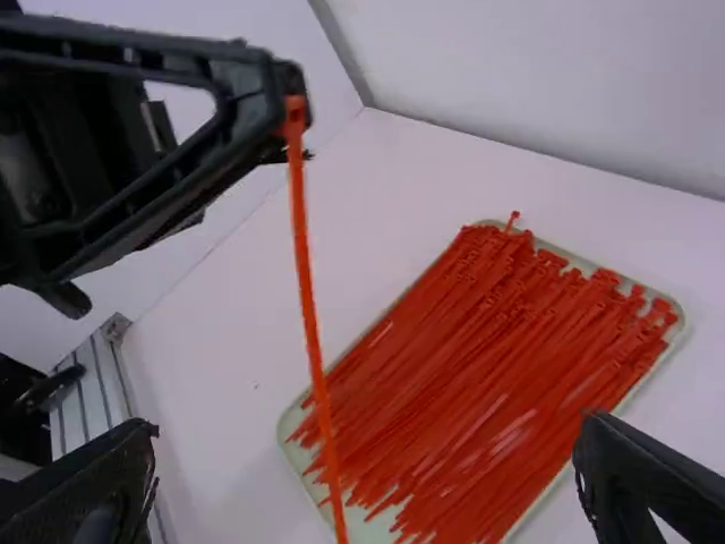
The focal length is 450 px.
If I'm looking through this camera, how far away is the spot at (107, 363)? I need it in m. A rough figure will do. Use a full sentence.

From the lens, the spot at (107, 363) is about 0.72 metres away.

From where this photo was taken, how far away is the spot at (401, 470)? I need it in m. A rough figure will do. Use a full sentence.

Relative to the camera, the spot at (401, 470) sits at a depth of 0.43 metres.

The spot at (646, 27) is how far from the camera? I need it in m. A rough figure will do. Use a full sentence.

The spot at (646, 27) lies at roughly 0.41 metres from the camera.

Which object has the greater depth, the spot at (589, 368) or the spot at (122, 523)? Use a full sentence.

Between the spot at (589, 368) and the spot at (122, 523), the greater distance from the camera belongs to the spot at (589, 368).

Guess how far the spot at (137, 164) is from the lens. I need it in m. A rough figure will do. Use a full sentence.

Seen from the camera, the spot at (137, 164) lies at a depth of 0.13 metres.

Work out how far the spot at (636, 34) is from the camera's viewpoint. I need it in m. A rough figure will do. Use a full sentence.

From the lens, the spot at (636, 34) is about 0.42 metres away.

